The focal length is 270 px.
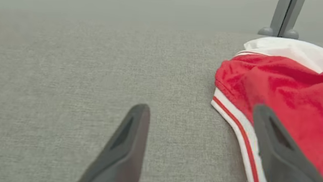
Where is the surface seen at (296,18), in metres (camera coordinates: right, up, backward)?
(0.346, 0.188, -0.653)

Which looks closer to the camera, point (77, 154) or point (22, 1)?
point (77, 154)

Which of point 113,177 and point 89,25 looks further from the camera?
point 89,25

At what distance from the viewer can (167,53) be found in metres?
0.332

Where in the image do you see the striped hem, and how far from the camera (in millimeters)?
[251,163], 194 millimeters

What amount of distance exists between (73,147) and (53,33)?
0.191 meters

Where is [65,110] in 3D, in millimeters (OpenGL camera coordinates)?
(-82, -17, -254)

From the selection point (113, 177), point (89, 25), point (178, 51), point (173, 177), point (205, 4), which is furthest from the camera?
point (205, 4)

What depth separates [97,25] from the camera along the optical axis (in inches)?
15.08

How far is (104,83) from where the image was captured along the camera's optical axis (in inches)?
11.15

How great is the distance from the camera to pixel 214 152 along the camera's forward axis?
21.9 centimetres

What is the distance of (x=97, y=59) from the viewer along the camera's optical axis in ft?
1.040

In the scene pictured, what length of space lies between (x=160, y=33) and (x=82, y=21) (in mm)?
108

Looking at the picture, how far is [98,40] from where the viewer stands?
1.155 ft

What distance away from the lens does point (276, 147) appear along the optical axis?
8.0 cm

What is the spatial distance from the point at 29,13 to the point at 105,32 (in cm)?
12.3

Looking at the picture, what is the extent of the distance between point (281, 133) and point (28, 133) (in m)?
0.210

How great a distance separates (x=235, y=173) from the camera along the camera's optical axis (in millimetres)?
204
